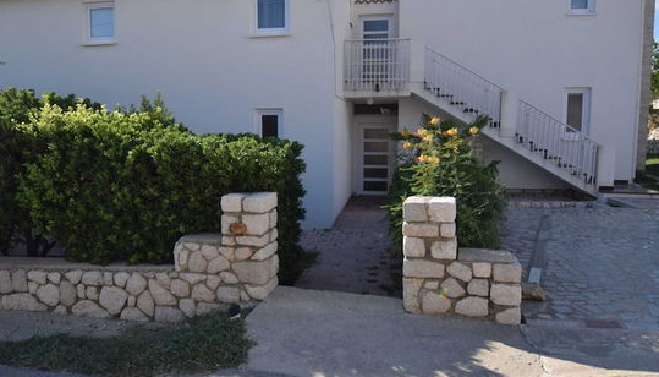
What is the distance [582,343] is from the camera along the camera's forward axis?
180 inches

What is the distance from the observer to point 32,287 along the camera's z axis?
5561mm

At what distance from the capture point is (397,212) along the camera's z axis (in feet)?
19.6

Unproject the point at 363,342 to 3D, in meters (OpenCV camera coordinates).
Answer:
(0.28, 1.27, 4.39)

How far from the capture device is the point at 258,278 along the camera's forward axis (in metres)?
5.15

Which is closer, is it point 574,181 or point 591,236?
point 591,236

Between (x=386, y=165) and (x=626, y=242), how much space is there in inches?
245

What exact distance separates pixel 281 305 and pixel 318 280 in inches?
69.8

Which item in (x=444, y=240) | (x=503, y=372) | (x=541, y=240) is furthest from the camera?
(x=541, y=240)

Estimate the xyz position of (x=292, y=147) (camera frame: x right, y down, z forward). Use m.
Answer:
(-0.43, -0.48, 6.06)

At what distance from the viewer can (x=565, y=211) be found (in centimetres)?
1088

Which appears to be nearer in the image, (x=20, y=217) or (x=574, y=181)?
(x=20, y=217)

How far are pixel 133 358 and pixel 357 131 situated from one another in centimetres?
988

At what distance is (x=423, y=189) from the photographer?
5657 millimetres

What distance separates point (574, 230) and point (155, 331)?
7.18m

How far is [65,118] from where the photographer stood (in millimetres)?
5516

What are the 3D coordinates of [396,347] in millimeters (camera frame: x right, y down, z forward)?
(545, 1289, 4320)

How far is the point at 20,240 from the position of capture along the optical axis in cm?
619

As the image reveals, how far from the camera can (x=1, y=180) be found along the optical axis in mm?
5585

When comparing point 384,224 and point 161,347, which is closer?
point 161,347

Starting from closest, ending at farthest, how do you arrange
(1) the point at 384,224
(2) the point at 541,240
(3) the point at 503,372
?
(3) the point at 503,372 → (2) the point at 541,240 → (1) the point at 384,224

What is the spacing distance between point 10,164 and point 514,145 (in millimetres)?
9559

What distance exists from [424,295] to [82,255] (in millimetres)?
3643
